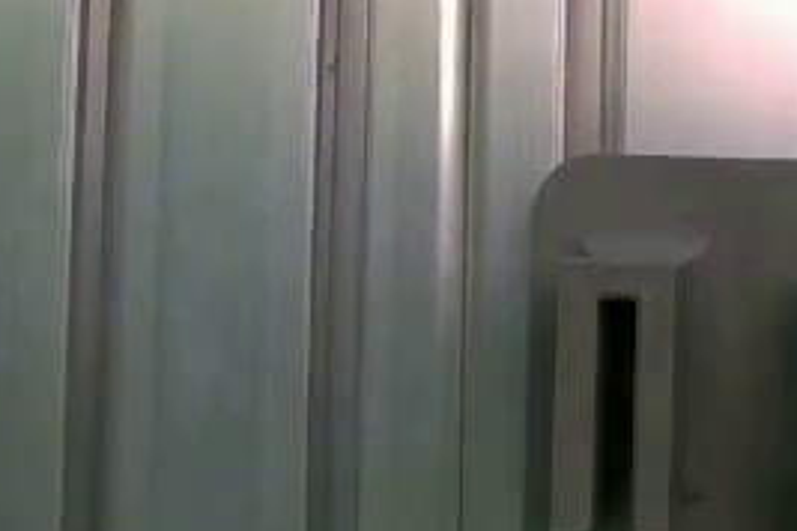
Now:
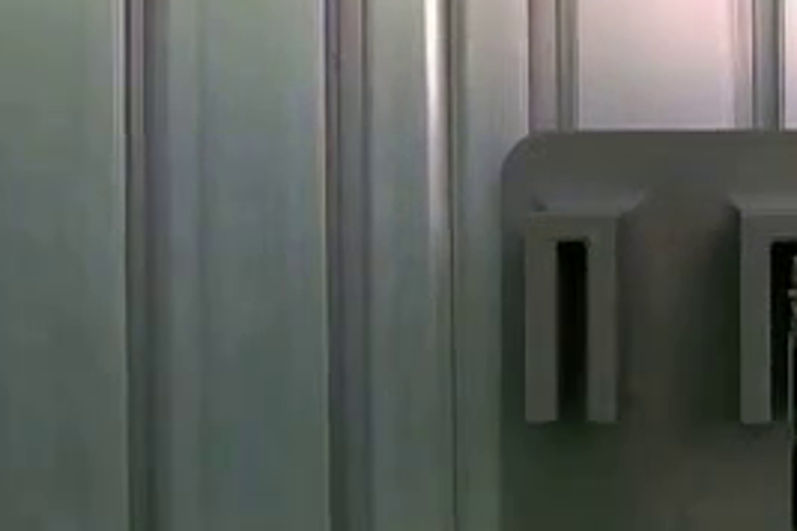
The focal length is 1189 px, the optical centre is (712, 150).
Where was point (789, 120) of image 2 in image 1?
out of view
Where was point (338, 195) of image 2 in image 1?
[328, 231]
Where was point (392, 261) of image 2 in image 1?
[391, 315]
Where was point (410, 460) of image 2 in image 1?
out of view
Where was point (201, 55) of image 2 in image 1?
[170, 54]
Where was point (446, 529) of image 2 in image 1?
out of view
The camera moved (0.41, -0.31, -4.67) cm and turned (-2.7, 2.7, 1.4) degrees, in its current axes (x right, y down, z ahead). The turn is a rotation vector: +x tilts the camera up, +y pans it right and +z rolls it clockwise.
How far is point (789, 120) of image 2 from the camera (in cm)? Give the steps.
Same point in image 1: out of view, so can't triangulate
Estimated depth: about 22.4 cm
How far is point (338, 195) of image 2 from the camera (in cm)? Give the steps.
Same point in image 1: (328, 231)
Lens distortion: small
Without the rotation = (328, 231) rotated by (2.7, -2.7, -1.4) degrees = (268, 186)
Shift in x = 268 - 338 = -70 px
Pixels from centre = 268 - 712 = -444 px
Depth = (focal length * move right - pixels from centre * move ahead) / shift = (1189 * 0.41 - (-444) * (-4.67)) / (-70) = (487.49 - 2073.48) / (-70) = -1585.99 / (-70) = 22.7 cm
